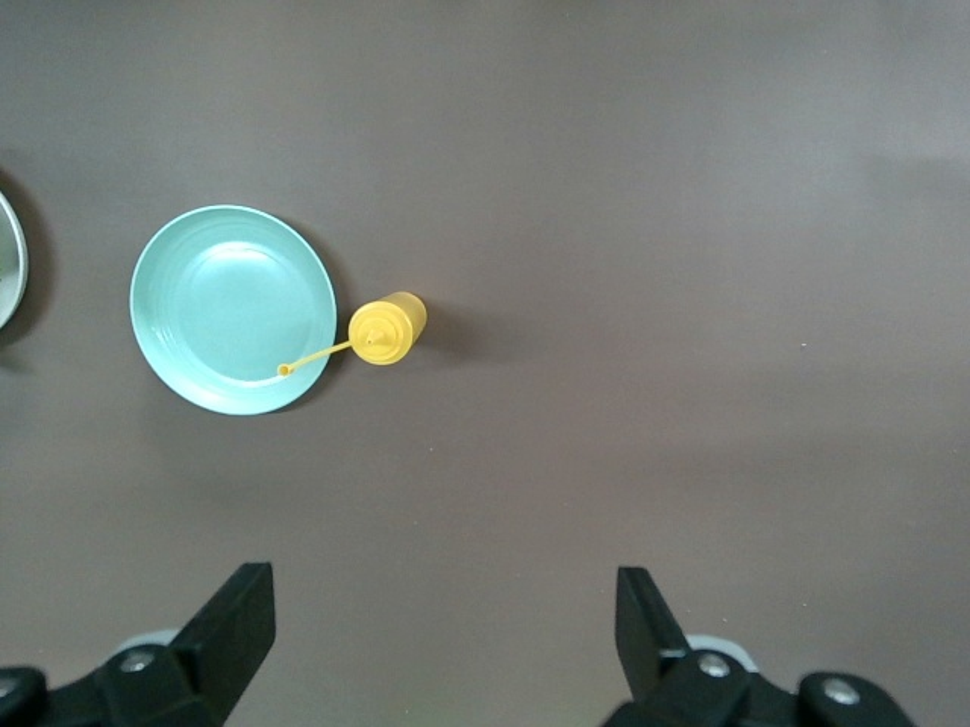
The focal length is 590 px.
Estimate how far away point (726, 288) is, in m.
0.561
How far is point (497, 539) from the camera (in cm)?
61.6
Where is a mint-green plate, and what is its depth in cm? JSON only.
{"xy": [234, 302], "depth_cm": 57.1}
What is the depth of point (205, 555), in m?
0.629
